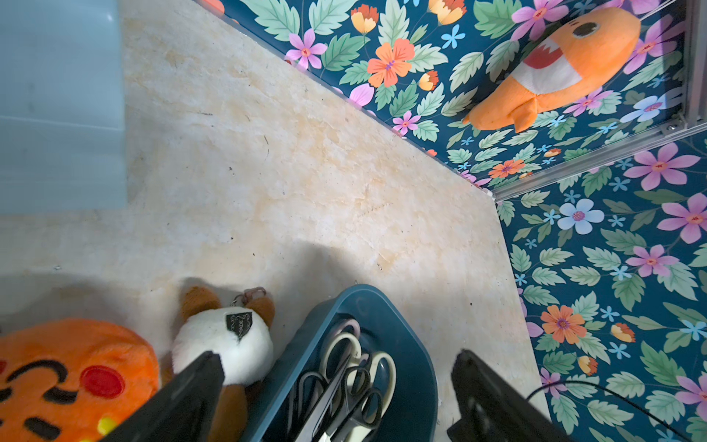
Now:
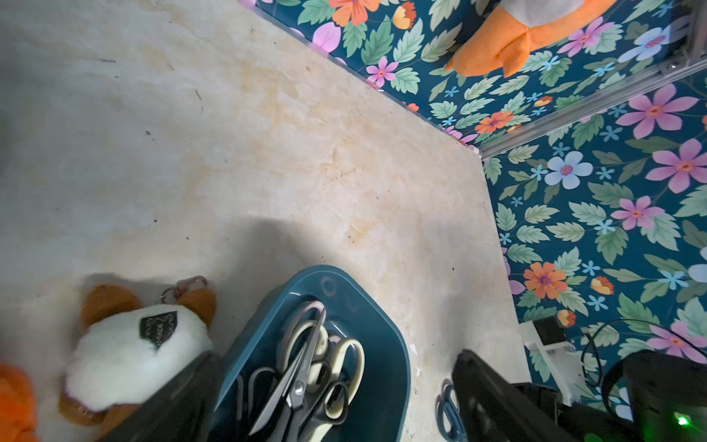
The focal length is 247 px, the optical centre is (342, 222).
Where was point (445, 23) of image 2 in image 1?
[463, 86]
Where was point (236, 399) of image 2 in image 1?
[289, 398]
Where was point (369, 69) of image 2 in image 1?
[395, 120]
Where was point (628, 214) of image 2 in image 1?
[643, 261]
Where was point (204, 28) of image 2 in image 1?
[272, 89]
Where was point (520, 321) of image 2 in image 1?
[539, 365]
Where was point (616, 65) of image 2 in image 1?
[618, 125]
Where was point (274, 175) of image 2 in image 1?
[319, 206]
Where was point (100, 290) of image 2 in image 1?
[195, 290]
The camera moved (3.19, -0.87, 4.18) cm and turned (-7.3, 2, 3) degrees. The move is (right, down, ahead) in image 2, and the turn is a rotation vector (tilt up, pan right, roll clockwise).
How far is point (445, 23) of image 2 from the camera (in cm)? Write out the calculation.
Match in image 1: (463, 86)
Lens distortion: small, but non-square pixels can throw off triangulation
Depth by eye: about 39.3 cm
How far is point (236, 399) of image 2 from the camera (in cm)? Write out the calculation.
Match in image 1: (289, 398)
Lens distortion: small, but non-square pixels can throw off triangulation
Depth by eye: about 18.1 cm
